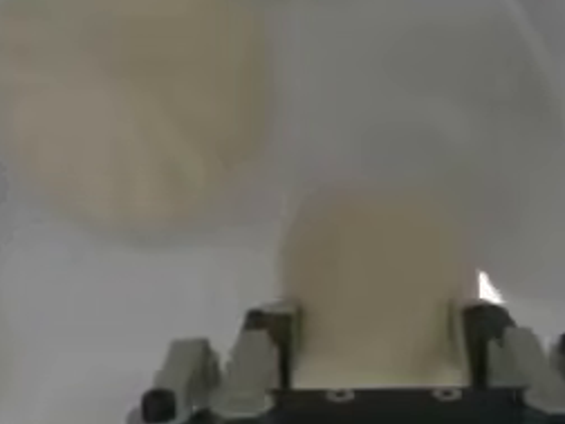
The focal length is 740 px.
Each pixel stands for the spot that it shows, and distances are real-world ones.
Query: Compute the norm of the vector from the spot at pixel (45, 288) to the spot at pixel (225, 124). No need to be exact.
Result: 0.07m.
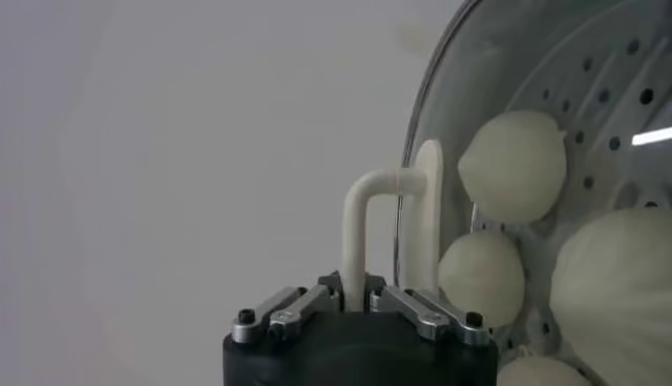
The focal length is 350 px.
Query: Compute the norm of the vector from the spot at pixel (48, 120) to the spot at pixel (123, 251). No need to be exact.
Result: 0.22m.
